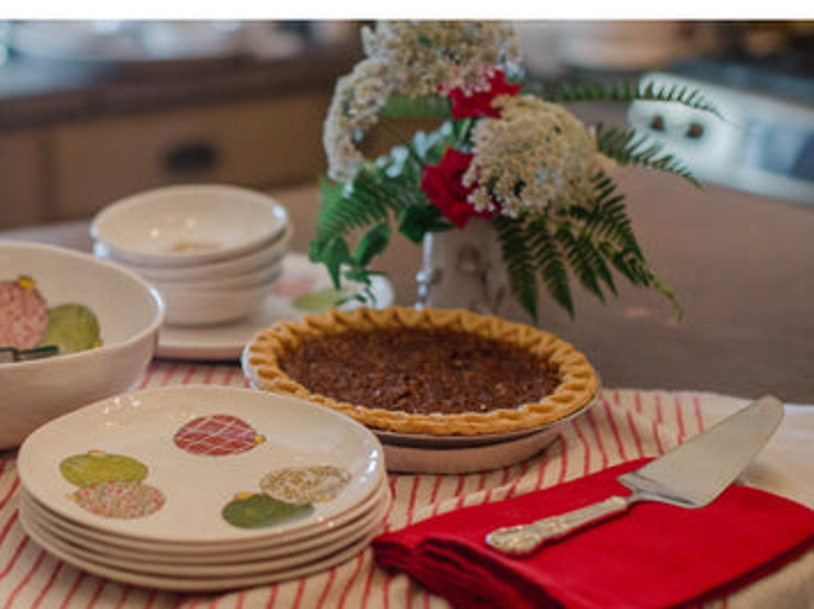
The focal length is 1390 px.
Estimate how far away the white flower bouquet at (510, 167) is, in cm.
128.0
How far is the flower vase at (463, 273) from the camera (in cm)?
135.5
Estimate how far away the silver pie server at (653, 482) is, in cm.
102.3
